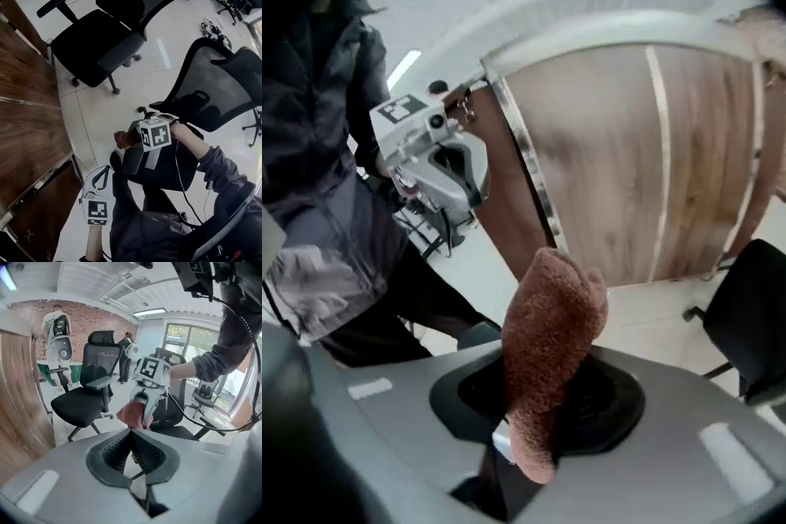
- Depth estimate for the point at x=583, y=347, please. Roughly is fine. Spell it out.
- seven centimetres
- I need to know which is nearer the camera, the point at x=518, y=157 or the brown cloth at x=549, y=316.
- the brown cloth at x=549, y=316
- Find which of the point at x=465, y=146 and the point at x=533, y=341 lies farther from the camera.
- the point at x=465, y=146
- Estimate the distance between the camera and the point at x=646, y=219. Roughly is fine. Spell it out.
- forty centimetres
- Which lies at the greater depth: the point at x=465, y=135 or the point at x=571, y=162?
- the point at x=571, y=162
